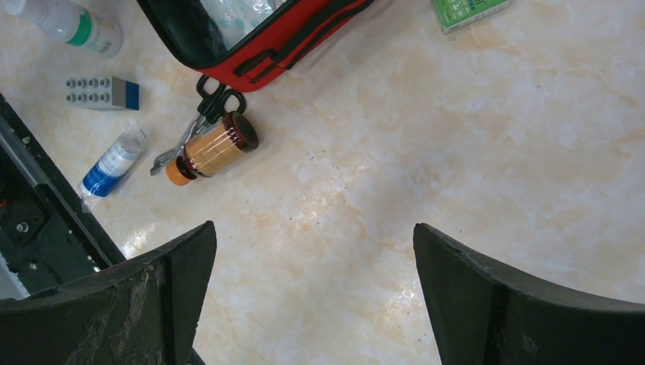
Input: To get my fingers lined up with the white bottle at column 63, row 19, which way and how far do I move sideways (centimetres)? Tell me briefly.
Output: Just about 26.0 cm left.
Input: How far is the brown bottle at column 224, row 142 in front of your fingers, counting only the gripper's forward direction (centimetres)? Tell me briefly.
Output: About 15.8 cm, forward only.
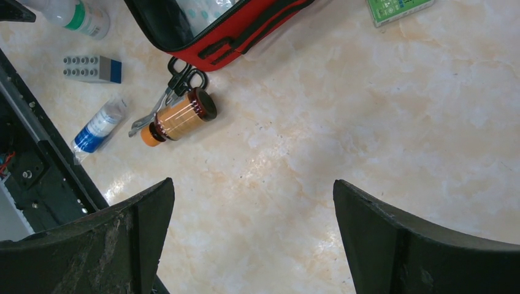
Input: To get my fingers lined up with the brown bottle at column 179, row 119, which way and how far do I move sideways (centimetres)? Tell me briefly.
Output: Just about 9.3 cm left.
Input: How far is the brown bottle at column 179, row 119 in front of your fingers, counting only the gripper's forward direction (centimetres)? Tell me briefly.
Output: About 15.2 cm, forward only.
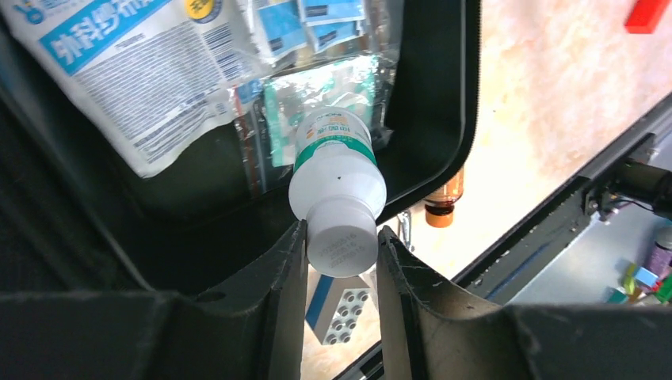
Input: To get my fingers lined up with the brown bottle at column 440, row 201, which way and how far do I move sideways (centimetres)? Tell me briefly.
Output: Just about 9.4 cm right.
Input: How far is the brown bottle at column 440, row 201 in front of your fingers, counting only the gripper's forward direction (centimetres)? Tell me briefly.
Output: About 12.1 cm, forward only.
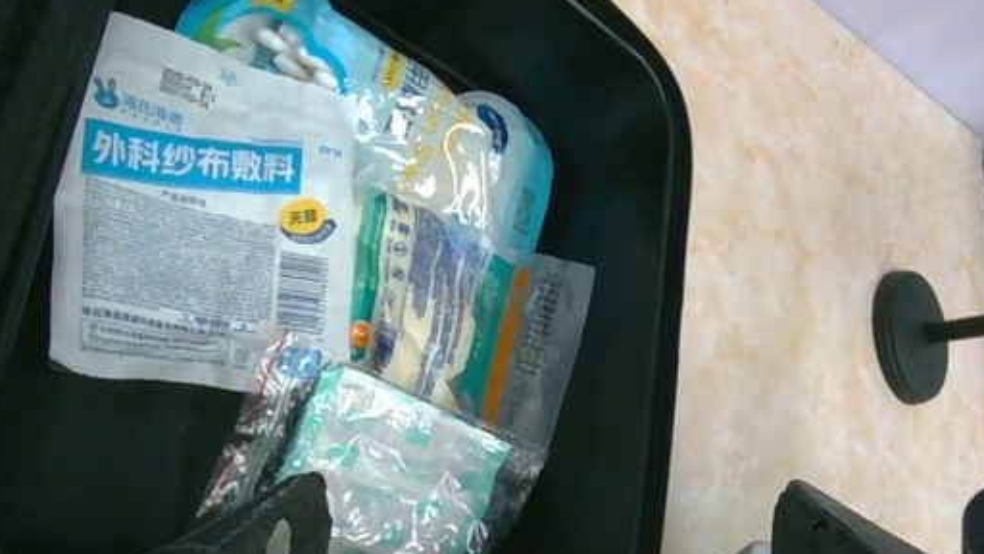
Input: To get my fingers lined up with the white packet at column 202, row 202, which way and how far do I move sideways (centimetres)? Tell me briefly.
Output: Just about 11.1 cm left.
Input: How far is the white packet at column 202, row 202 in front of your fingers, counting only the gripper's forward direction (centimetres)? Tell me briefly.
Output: About 13.9 cm, forward only.
